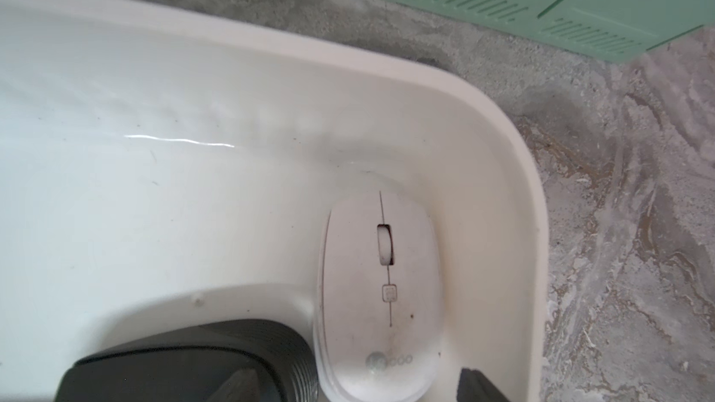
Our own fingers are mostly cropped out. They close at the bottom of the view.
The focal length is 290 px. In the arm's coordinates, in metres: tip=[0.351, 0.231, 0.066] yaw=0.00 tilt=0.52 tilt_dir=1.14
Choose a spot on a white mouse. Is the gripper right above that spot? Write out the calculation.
White mouse: at (378, 324)
Going straight down, the gripper lands at: (348, 353)
Error right in the picture ≈ 0.012 m
Error up in the picture ≈ 0.011 m
Picture right, in the arm's axes = (cos(yaw), sin(yaw)) = (cos(0.00), sin(0.00)) = (1.000, 0.000)
Picture up, in the arm's axes = (-sin(yaw), cos(yaw)) = (0.000, 1.000)
Move = error right * picture right + error up * picture up = 0.012 * (1.000, 0.000) + 0.011 * (0.000, 1.000) = (0.012, 0.011) m
Goal = tip + move = (0.351, 0.231) + (0.012, 0.011) = (0.363, 0.242) m
Distance to move = sqrt(0.012^2 + 0.011^2) = 0.016 m
Lined up (within 0.02 m)? 0.016 < 0.02, so yes
